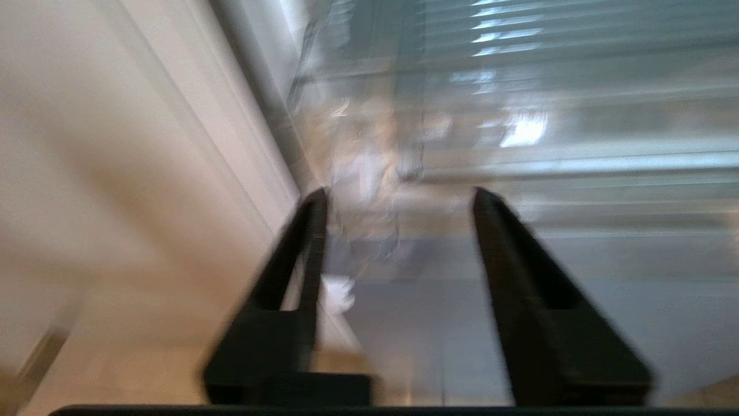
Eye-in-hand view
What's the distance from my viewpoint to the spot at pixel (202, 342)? 99.7 cm.
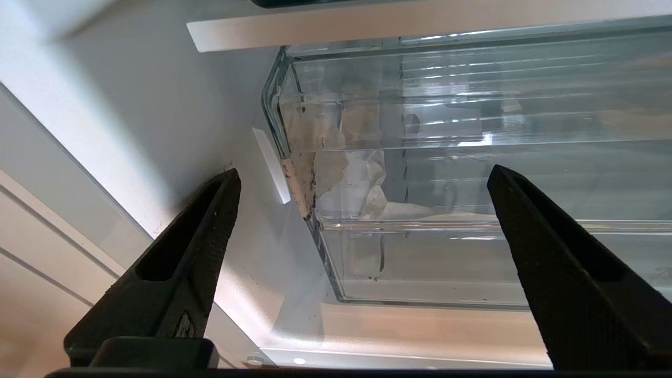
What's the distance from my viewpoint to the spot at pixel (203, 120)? 22.9 cm.
